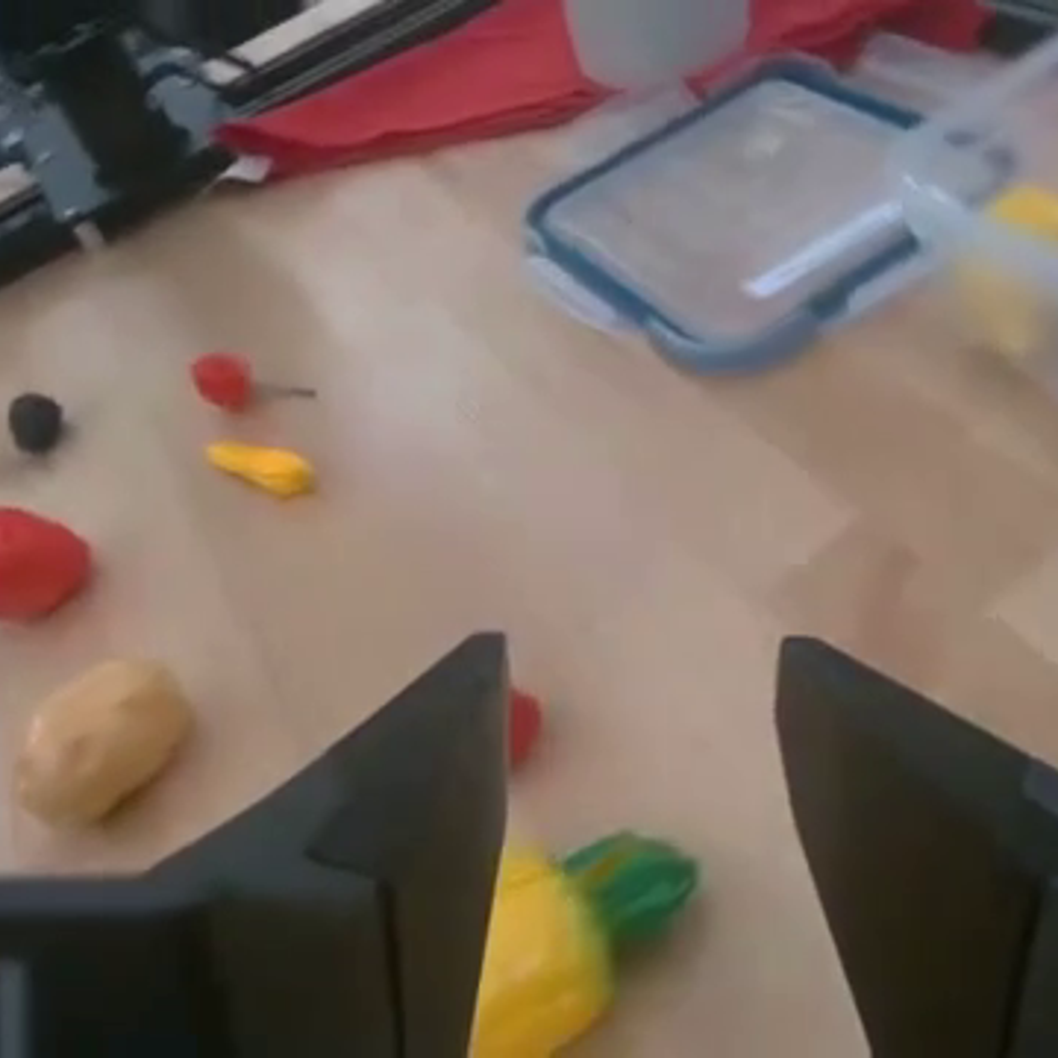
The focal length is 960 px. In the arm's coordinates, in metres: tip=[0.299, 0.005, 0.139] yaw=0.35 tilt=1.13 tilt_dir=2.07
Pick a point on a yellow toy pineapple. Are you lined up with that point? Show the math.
Yellow toy pineapple: pixel (589, 906)
Going straight down, the gripper lands at: (816, 1035)
Error right in the picture ≈ -0.044 m
Error up in the picture ≈ 0.023 m
Picture right, in the arm's axes = (cos(yaw), sin(yaw)) = (cos(0.35), sin(0.35)) = (0.939, 0.343)
Picture up, in the arm's axes = (-sin(yaw), cos(yaw)) = (-0.343, 0.939)
Move = error right · picture right + error up · picture up = -0.044 · (0.939, 0.343) + 0.023 · (-0.343, 0.939) = (-0.049, 0.007) m
New position = tip + move = (0.299, 0.005) + (-0.049, 0.007) = (0.250, 0.012) m
Distance to move = √((-0.049)² + 0.007²) = 0.049 m
Lined up (within 0.02 m)? 0.049 ≥ 0.02, so no
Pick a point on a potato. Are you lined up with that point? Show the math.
Potato: pixel (113, 721)
Going straight down, the gripper lands at: (816, 1035)
Error right in the picture ≈ -0.192 m
Error up in the picture ≈ 0.092 m
Picture right, in the arm's axes = (cos(yaw), sin(yaw)) = (cos(0.35), sin(0.35)) = (0.939, 0.343)
Picture up, in the arm's axes = (-sin(yaw), cos(yaw)) = (-0.343, 0.939)
Move = error right · picture right + error up · picture up = -0.192 · (0.939, 0.343) + 0.092 · (-0.343, 0.939) = (-0.212, 0.021) m
New position = tip + move = (0.299, 0.005) + (-0.212, 0.021) = (0.087, 0.026) m
Distance to move = √((-0.212)² + 0.021²) = 0.213 m
Lined up (within 0.02 m)? 0.213 ≥ 0.02, so no
